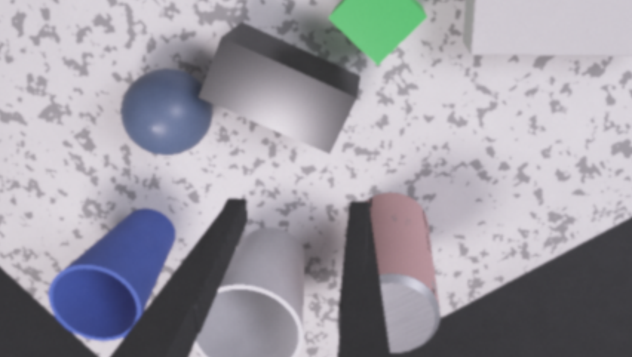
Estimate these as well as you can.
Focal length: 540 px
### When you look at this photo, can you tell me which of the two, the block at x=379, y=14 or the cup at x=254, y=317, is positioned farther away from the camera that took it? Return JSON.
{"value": "cup"}

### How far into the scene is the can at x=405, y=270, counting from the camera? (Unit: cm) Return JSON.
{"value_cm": 36.5}

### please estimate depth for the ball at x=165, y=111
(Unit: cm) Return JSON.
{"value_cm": 38.8}

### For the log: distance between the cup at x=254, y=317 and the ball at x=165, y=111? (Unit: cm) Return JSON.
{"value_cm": 20.0}

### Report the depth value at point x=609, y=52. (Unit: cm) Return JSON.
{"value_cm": 34.8}

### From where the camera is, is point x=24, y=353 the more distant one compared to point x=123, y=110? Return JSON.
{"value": true}

